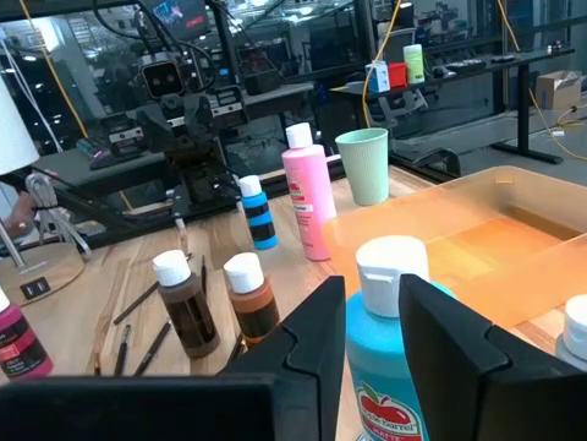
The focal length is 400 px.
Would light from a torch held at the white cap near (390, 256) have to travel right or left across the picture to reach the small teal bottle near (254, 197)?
left
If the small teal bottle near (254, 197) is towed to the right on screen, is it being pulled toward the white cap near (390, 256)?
yes
